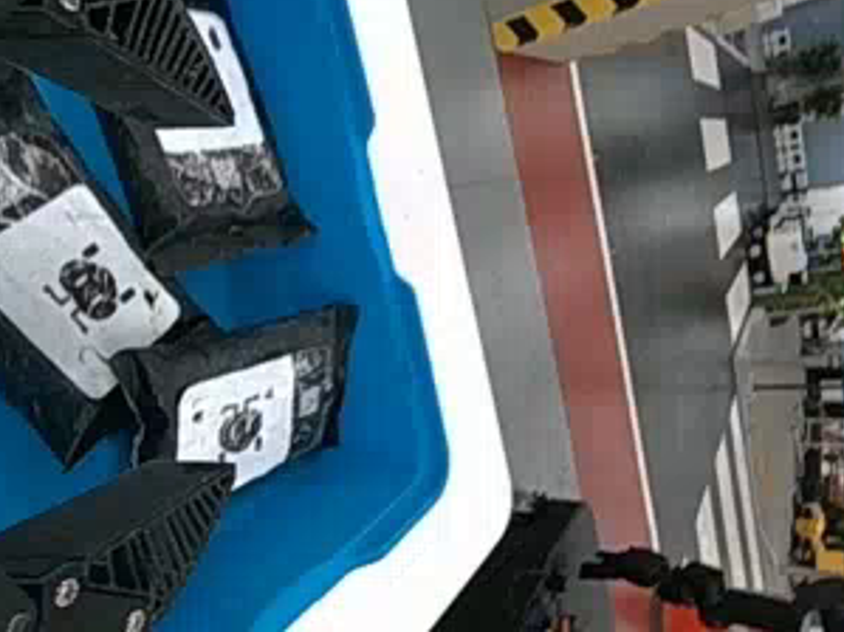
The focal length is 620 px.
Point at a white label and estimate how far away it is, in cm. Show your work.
Location: (57, 272)
Edges: (20, 224), (134, 346)
Span in pixels = sqrt((134 - 20)^2 + (346 - 224)^2) = 167 px
True span ≈ 5.9 cm
Depth = focal length * true span / span in pixels = 620 * 5.9 / 167 = 21.9 cm
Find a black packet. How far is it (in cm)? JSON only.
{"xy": [235, 396], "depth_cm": 27.2}
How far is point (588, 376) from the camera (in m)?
2.73
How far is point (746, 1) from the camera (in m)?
2.28
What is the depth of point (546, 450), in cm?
228.7
